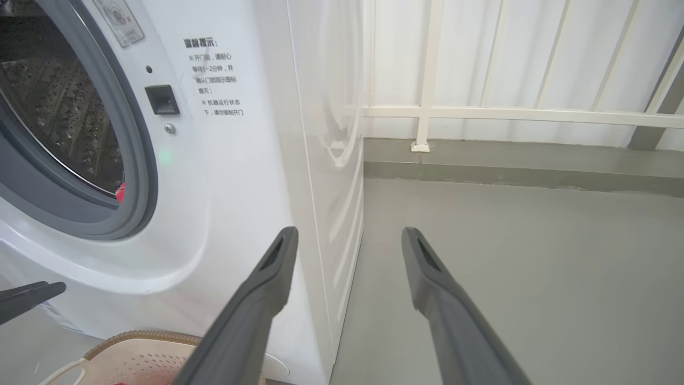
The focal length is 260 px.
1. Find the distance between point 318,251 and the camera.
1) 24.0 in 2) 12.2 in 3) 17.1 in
2
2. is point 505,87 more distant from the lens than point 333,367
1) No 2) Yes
2
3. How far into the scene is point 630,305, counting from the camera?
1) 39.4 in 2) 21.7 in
2
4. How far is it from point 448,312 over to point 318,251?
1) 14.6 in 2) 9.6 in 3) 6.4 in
2
